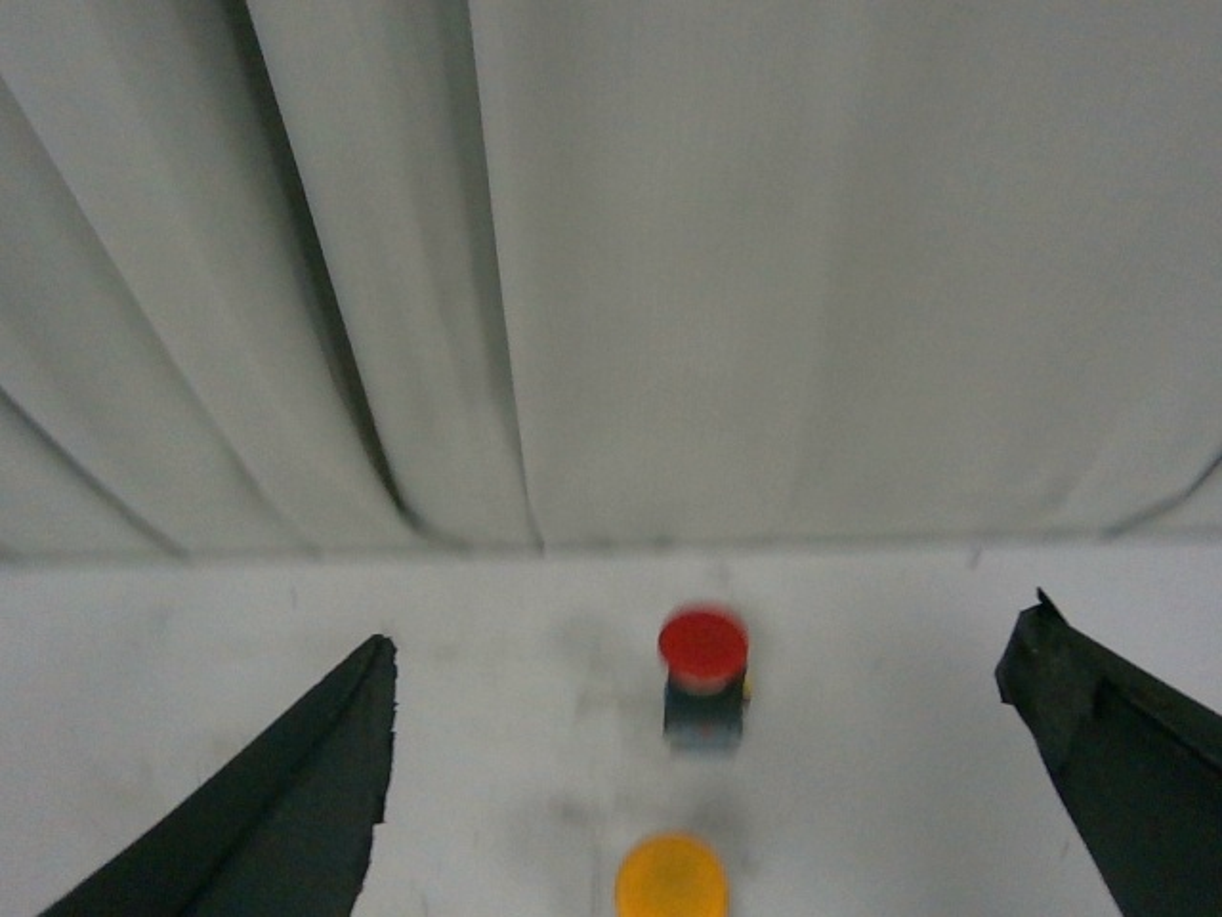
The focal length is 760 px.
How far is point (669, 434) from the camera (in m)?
0.36
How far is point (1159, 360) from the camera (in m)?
0.32
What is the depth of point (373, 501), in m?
0.40
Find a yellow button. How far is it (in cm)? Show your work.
Position in the image: (669, 879)
Edges: (617, 874), (724, 874)
Size in the image = 724 − 617 = 107 px
Real size ≈ 3.6 cm
Depth = focal length × real size ÷ size in the image = 760 × 3.6 ÷ 107 = 25.6 cm
